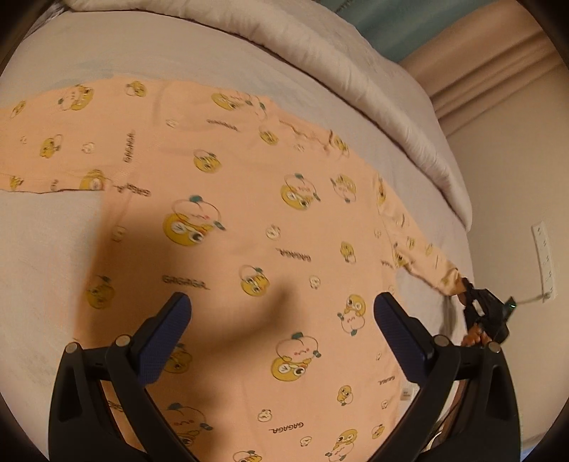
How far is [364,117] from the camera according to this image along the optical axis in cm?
37.5

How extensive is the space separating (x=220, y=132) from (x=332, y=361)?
227 millimetres

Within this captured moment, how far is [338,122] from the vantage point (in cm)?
30.3

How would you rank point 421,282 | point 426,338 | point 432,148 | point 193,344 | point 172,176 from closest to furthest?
point 426,338 → point 193,344 → point 172,176 → point 421,282 → point 432,148

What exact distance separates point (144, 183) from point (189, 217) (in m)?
0.042

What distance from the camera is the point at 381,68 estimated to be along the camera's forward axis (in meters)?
0.504

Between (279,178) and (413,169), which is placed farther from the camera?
(413,169)

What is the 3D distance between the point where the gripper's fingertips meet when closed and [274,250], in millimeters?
42

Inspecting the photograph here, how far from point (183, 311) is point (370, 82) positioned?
440mm

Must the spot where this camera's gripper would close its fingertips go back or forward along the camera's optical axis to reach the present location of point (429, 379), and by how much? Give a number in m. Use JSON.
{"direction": "back", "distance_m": 0.085}

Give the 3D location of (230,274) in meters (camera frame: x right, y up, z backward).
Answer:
(-0.037, -0.029, -0.142)

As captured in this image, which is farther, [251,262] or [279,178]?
[279,178]

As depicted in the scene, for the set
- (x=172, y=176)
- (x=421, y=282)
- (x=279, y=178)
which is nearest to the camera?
(x=172, y=176)

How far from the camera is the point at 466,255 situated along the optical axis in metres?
0.549

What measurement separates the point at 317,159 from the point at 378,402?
291 mm

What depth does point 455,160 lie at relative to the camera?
2.059 feet

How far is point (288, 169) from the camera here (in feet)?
0.679

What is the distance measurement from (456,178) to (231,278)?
683 millimetres

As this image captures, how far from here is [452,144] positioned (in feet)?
3.500

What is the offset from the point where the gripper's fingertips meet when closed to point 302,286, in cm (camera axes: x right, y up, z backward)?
(1.4, -0.9, -3.9)

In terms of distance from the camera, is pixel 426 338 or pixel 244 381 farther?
pixel 244 381

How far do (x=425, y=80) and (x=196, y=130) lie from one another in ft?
4.308

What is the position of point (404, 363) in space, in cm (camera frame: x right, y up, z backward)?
(5.0, -5.5, -6.9)

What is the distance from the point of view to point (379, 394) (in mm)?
177

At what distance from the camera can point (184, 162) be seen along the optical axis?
5.90 inches

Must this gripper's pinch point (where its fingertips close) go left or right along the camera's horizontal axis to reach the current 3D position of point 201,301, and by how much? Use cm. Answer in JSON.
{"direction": "left", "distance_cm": 5.2}

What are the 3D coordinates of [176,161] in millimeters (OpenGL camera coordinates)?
(-83, 54, -147)
